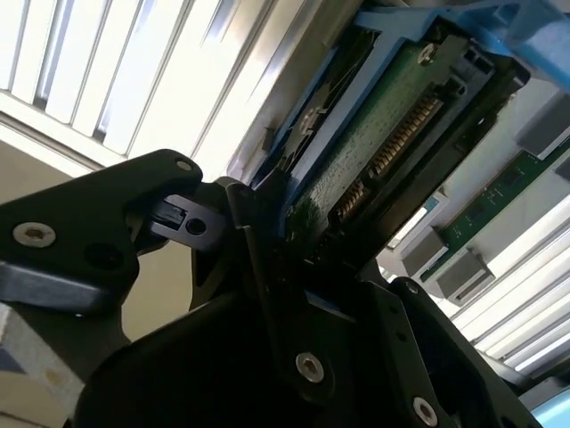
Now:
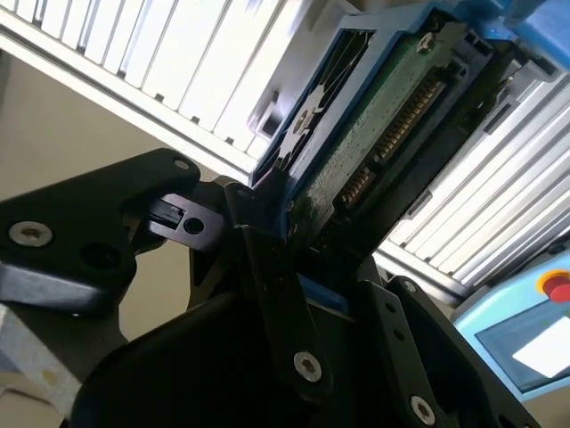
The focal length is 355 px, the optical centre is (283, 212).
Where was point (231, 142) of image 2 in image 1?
hidden
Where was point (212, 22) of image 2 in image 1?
[164, 30]
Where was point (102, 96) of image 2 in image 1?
[15, 135]
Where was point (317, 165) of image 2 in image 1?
moved
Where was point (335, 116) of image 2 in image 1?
moved
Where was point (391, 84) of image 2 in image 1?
moved
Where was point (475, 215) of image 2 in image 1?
[540, 294]
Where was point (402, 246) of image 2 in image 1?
hidden
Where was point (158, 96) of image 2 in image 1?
[95, 135]
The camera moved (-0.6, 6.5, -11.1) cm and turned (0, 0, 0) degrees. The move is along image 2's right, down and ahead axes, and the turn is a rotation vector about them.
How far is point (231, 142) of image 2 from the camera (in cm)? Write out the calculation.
Match in image 1: hidden, so can't triangulate
Depth by eye ~ 38.4 cm
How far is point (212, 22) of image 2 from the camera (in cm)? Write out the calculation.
Match in image 1: (164, 30)
Lens distortion: small
With the camera's turn undone = (164, 30) rotated by (0, 0, 0) degrees = (164, 30)
Parallax in x = 164 - 212 = -48 px
Pixels from centre = 164 - 283 = -119 px
Depth = (focal length * move right - pixels from centre * move ahead) / parallax = (355 * (-0.6) - (-119) * (-11.1)) / (-48) = (-213 - 1320.9) / (-48) = -1533.9 / (-48) = 32.0 cm
